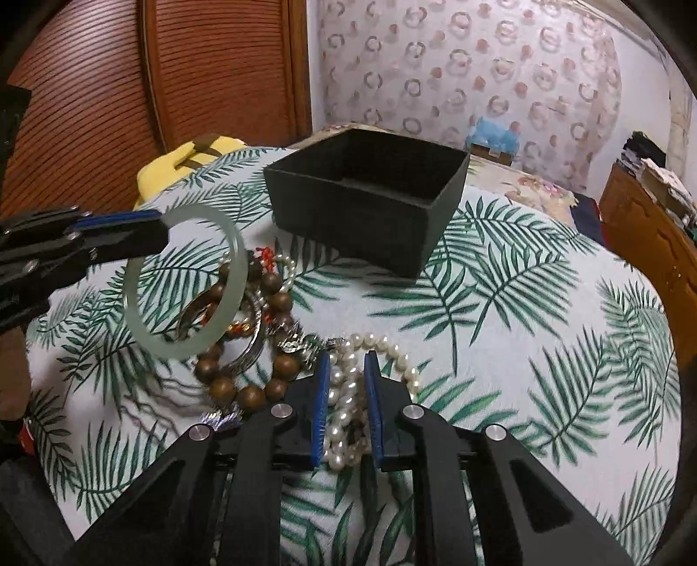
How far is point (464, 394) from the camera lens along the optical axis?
0.403 ft

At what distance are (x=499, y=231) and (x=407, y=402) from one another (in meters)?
0.199

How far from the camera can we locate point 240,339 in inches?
5.88

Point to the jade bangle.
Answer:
(185, 283)

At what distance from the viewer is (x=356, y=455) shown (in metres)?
0.104

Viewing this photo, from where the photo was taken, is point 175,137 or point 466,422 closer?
point 466,422

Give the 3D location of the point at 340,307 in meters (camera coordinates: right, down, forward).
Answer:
(-0.004, 0.008, 0.164)

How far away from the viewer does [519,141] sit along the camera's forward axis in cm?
138.2

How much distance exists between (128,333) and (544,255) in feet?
1.154

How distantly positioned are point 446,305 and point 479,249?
0.233ft

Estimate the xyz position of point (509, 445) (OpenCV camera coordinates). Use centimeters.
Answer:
(4.7, 4.4, 5.7)

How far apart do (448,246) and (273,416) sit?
0.178m

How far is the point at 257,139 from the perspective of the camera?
3.298 feet

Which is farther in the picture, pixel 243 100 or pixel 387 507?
pixel 243 100

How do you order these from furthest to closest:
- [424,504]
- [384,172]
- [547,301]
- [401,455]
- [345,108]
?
[345,108]
[384,172]
[547,301]
[401,455]
[424,504]

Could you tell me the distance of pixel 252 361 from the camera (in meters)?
0.138

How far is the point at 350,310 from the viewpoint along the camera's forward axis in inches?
6.37

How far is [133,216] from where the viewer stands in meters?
0.094

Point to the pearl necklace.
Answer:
[349,392]
